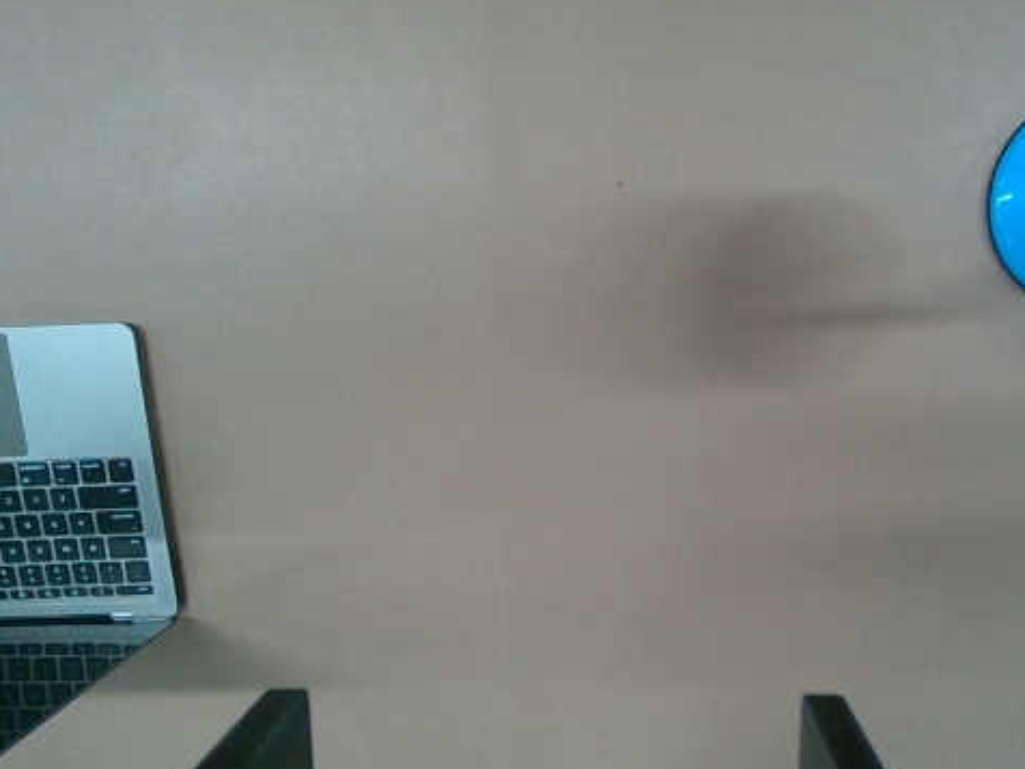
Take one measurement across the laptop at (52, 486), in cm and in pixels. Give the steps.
Physical size ≈ 24.6 cm
Edges: (52, 326), (52, 711)
Apparent size = 711 - 326 = 385 px
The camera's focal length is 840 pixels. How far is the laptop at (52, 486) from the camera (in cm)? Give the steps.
Distance = focal length * physical size / apparent size = 840 * 24.6 / 385 = 53.7 cm
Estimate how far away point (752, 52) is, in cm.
52.0
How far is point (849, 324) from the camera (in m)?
0.555
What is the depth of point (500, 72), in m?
0.522
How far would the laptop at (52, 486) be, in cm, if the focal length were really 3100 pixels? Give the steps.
Distance = focal length * physical size / apparent size = 3100 * 24.6 / 385 = 198.1 cm
